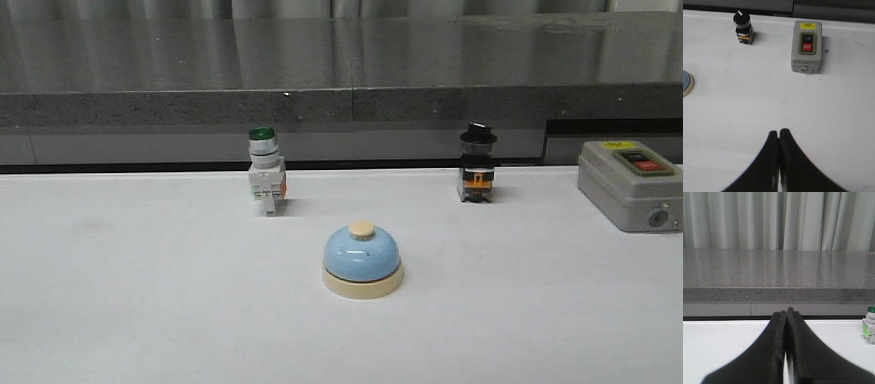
Guess how far the point at [756, 215] is from the lens. Round it.
I'd say 107 cm.
Which sits closer to the camera, the curtain near [777, 220] or the point at [815, 331], in this frame?
The point at [815, 331] is closest.
Which sits closer to the camera, the point at [753, 287] or the point at [718, 205], in this frame?
The closer one is the point at [753, 287].
I'd like the distance from the camera to the point at [802, 292]. Round it.
I'd say 52 cm.
What's the depth of the point at [848, 296] in this frame? Round it.
53 cm or so.
Work out how far the curtain near [777, 220] is from the point at [815, 331]. Round it.
My estimate is 76 cm.
Please report the distance between the lens and the point at [816, 236]. Round it.
About 109 cm from the camera.
